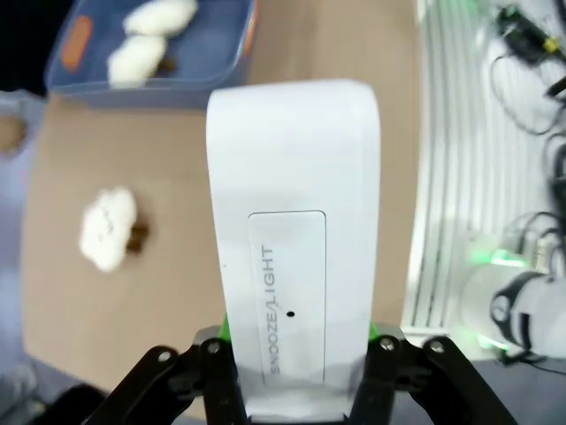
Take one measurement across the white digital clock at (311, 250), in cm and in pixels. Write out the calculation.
Real size ~ 4.6 cm
Opposite edges: (219, 255), (376, 247)
Size in pixels = sqrt((376 - 219)**2 + (255 - 247)**2) = 157 px
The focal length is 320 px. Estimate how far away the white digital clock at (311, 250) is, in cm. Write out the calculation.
Distance = focal length * real size / size in pixels = 320 * 4.6 / 157 = 9.4 cm
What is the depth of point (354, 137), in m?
0.081
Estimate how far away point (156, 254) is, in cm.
40.0
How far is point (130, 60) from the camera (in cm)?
35.9
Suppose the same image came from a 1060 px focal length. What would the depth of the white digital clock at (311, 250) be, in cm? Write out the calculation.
Distance = focal length * real size / size in pixels = 1060 * 4.6 / 157 = 31.1 cm
